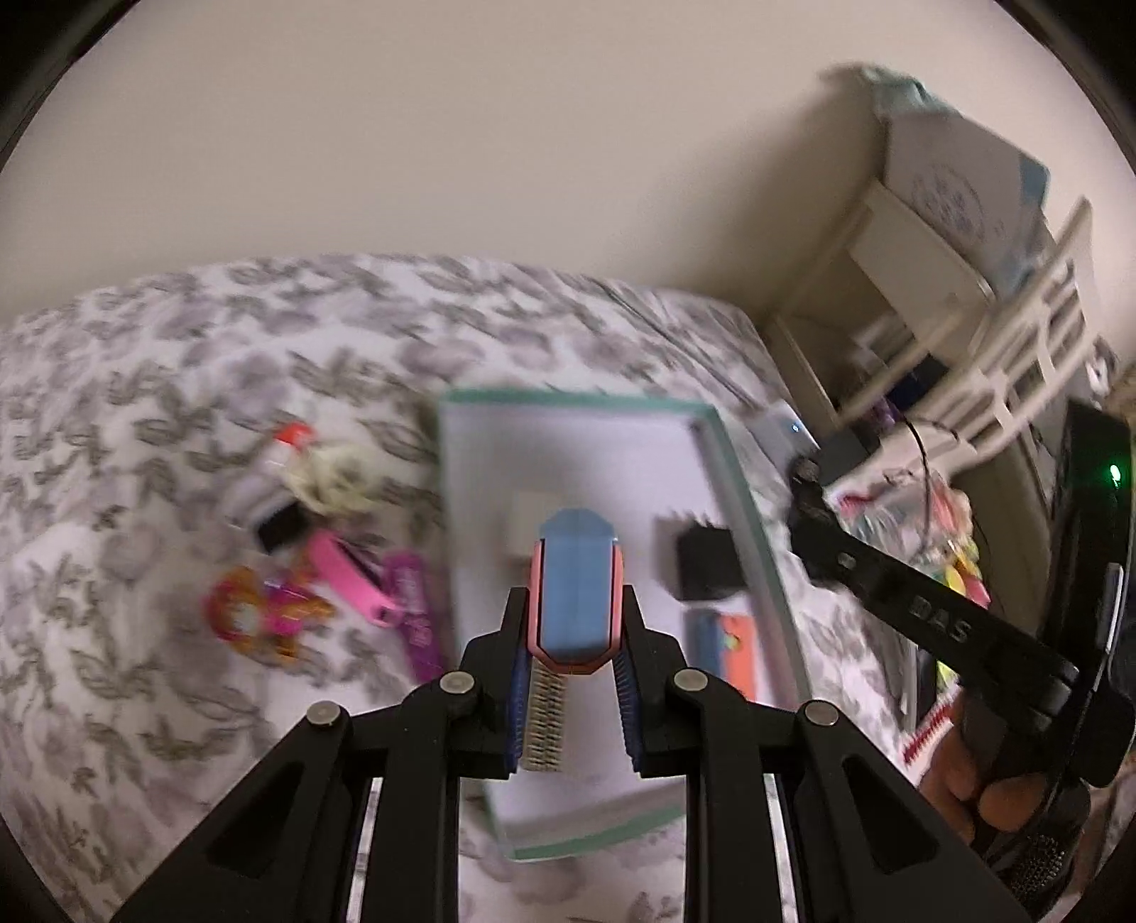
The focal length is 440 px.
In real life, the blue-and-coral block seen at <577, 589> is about 4.0 cm long.
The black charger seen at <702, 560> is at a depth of 28.0 cm.
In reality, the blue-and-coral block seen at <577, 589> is 2.2 cm wide.
